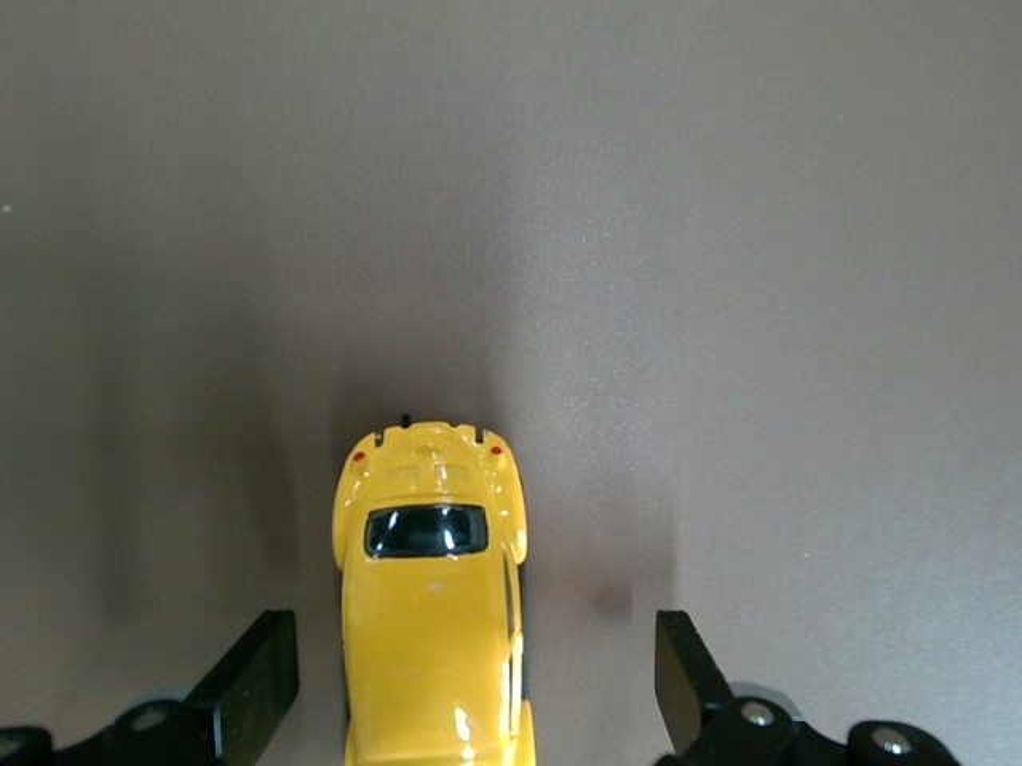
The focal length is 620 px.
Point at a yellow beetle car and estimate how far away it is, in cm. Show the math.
Position in the image: (431, 535)
Edges: (342, 596), (519, 590)
Apparent size = sqrt((519 - 342)**2 + (596 - 590)**2) = 177 px
Physical size ~ 3.9 cm
Depth = focal length * physical size / apparent size = 620 * 3.9 / 177 = 13.7 cm
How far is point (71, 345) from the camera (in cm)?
15.0
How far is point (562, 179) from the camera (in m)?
0.158
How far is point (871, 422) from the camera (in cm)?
17.0
